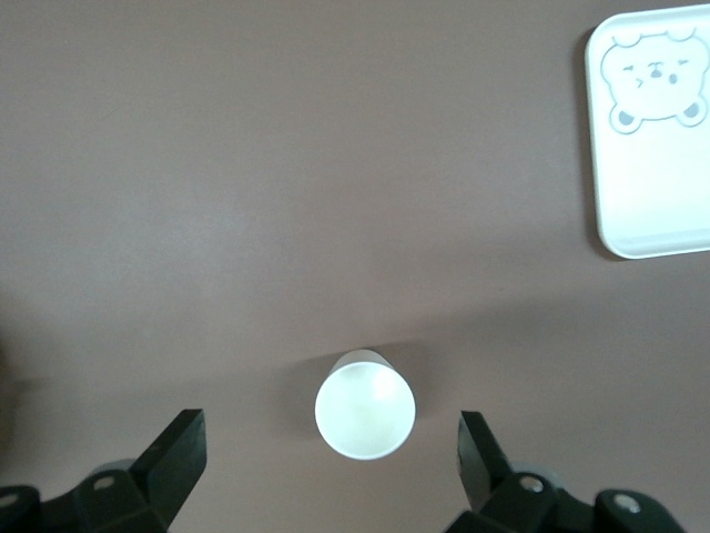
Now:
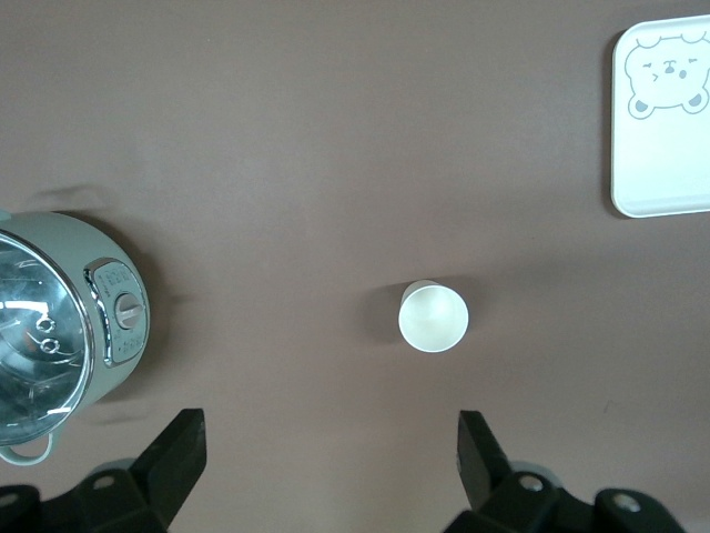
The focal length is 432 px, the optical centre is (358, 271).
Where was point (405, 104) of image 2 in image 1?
[325, 120]
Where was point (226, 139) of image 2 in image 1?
[91, 169]
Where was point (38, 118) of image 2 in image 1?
out of view
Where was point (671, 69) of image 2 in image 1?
[658, 73]
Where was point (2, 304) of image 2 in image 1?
out of view
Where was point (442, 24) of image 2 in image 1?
[368, 21]
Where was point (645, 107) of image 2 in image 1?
[630, 119]
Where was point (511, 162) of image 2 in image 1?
[467, 191]
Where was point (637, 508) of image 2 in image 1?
on the gripper
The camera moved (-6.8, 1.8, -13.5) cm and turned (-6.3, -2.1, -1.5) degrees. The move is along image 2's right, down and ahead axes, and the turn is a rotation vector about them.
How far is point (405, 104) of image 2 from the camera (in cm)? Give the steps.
Same point in image 1: (325, 120)
Lens distortion: small
With the camera's turn undone = (325, 120) rotated by (6.3, 2.1, 1.5) degrees = (345, 64)
Disparity in x = 345 - 405 = -60 px
Pixels from centre = 345 - 358 = -13 px
Depth = (focal length * move right - pixels from centre * move ahead) / disparity = (432 * (-6.8) - (-13) * (-13.5)) / (-60) = (-2937.6 - 175.5) / (-60) = -3113.1 / (-60) = 51.9 cm
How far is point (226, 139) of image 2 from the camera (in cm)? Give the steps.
Same point in image 1: (91, 169)
Lens distortion: small
With the camera's turn undone = (91, 169) rotated by (6.3, 2.1, 1.5) degrees = (107, 113)
Disparity in x = 107 - 226 = -119 px
Pixels from centre = 107 - 358 = -251 px
Depth = (focal length * move right - pixels from centre * move ahead) / disparity = (432 * (-6.8) - (-251) * (-13.5)) / (-119) = (-2937.6 - 3388.5) / (-119) = -6326.1 / (-119) = 53.2 cm
